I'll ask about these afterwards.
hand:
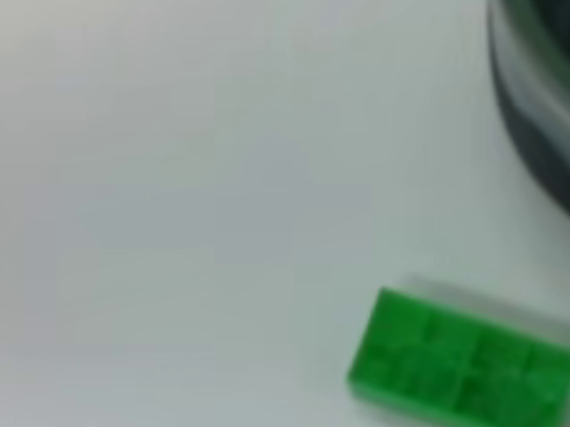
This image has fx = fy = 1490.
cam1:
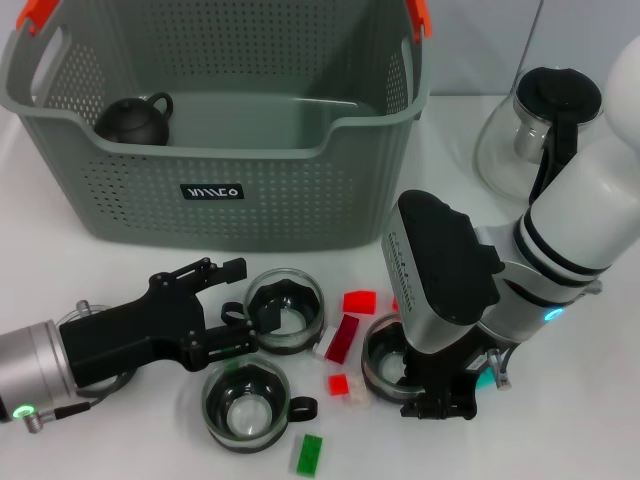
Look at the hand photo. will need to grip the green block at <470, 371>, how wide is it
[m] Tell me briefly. Looks like 0.017 m.
